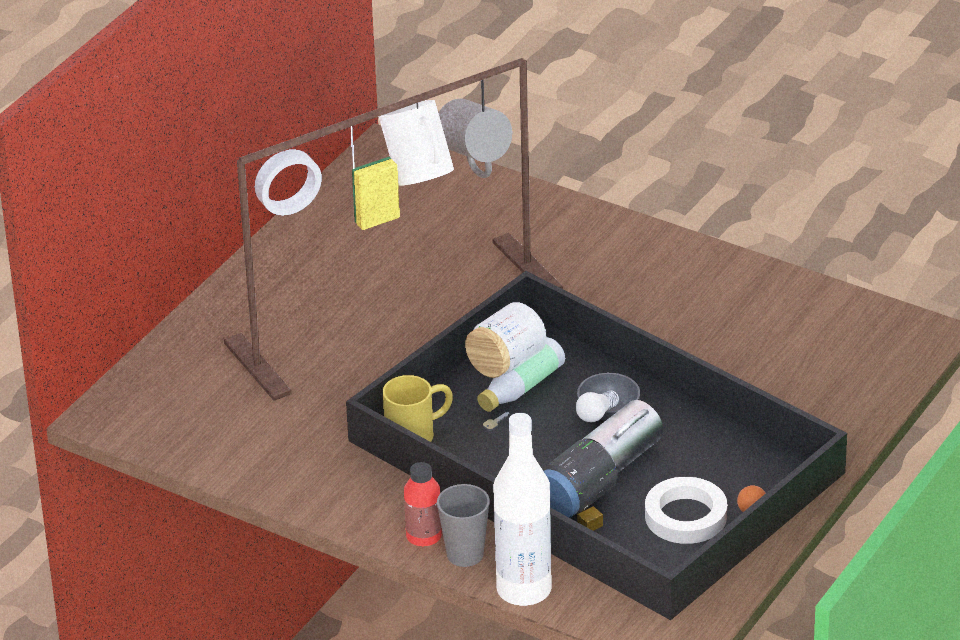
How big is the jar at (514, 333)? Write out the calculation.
True size ≈ 11.7 cm
Edges: (472, 362), (539, 318)
Size in the image = √((539 − 472)² + (362 − 318)²) = 80 px
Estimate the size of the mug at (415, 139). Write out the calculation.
True size ≈ 11.0 cm
Edges: (406, 107), (427, 179)
Size in the image = √((427 − 406)² + (179 − 107)²) = 75 px
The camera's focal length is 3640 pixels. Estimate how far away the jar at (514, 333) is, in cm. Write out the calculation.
Distance from the camera = focal length × true size / size in the image = 3640 × 11.7 / 80 = 532.4 cm
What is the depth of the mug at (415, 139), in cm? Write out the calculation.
Distance from the camera = focal length × true size / size in the image = 3640 × 11.0 / 75 = 533.9 cm
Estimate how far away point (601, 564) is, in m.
5.028
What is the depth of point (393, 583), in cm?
636.0
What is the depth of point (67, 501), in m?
5.458
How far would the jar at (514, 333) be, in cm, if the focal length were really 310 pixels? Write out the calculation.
Distance from the camera = focal length × true size / size in the image = 310 × 11.7 / 80 = 45.3 cm
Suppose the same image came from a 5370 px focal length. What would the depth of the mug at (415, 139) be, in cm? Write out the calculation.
Distance from the camera = focal length × true size / size in the image = 5370 × 11.0 / 75 = 787.6 cm
